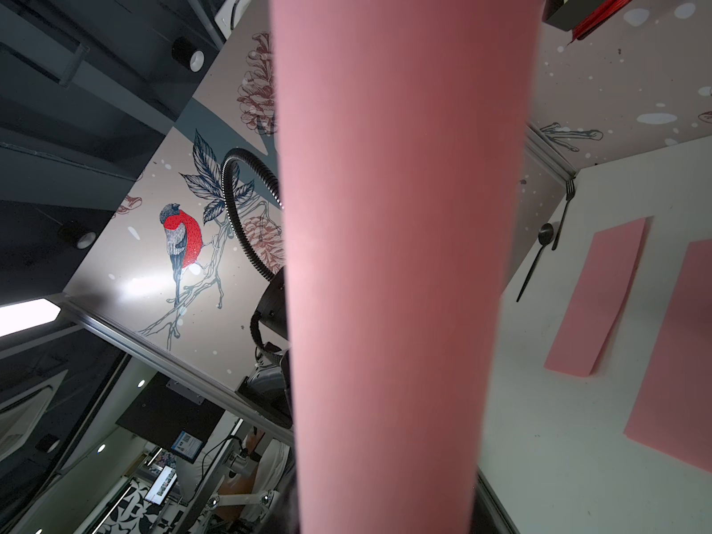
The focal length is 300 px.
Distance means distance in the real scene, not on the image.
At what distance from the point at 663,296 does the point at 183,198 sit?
1.01 meters

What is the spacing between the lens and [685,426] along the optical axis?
334 millimetres

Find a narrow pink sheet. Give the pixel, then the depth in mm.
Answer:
[594, 295], 535 mm

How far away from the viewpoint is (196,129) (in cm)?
79.0

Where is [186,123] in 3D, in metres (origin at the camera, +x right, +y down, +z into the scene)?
(-0.431, -0.341, 0.787)

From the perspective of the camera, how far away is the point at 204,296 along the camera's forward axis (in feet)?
2.72

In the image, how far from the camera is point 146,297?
81.4 centimetres

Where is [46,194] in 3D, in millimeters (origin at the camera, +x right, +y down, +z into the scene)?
(-2305, -509, 2367)

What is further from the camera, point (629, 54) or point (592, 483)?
point (629, 54)

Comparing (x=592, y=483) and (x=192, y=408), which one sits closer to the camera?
(x=592, y=483)

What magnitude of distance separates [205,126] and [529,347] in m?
0.92

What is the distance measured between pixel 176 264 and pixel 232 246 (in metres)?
0.15

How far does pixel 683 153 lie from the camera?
0.53m

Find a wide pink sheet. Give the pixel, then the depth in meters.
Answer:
(709, 352), 0.349 meters

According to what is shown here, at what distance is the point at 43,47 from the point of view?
5.816 ft

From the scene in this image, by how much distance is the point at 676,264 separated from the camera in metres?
0.44

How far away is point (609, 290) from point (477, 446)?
0.62 metres

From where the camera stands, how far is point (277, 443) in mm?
1423

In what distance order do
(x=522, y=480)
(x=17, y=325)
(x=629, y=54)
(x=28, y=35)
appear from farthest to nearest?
(x=28, y=35) → (x=17, y=325) → (x=629, y=54) → (x=522, y=480)
